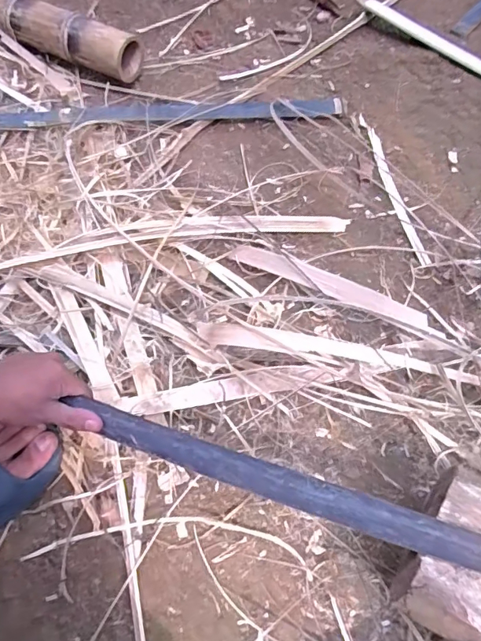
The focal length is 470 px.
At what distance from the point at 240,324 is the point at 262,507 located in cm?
20.5

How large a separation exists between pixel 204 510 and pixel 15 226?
47.6 centimetres

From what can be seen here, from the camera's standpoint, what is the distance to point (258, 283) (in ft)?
2.14

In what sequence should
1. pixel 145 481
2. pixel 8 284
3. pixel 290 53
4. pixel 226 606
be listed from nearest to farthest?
pixel 226 606 → pixel 145 481 → pixel 8 284 → pixel 290 53

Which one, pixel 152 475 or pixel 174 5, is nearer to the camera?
pixel 152 475

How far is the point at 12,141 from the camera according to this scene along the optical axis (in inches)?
30.04

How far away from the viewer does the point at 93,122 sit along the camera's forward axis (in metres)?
0.76

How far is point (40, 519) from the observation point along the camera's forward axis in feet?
1.76

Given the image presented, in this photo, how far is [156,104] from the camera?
0.80m

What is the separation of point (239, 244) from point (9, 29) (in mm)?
631

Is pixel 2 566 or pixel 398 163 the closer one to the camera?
pixel 2 566

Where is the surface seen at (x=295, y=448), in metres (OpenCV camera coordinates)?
(0.065, 0.150, 0.559)

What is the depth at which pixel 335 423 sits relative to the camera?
1.878ft

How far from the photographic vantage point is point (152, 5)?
92.2cm

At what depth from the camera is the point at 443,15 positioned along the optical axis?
0.94m

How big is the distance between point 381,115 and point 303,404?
525 millimetres

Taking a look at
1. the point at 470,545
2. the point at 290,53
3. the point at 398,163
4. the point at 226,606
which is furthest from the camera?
the point at 290,53

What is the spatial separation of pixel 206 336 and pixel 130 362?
10.4 cm

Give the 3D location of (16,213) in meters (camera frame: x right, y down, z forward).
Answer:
(-0.326, -0.159, 0.696)

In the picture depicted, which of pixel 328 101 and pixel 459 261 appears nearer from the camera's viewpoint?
pixel 459 261

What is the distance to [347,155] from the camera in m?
0.75

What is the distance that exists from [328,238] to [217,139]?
0.874 feet

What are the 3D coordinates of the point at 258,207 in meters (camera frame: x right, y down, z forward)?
(0.027, -0.169, 0.693)
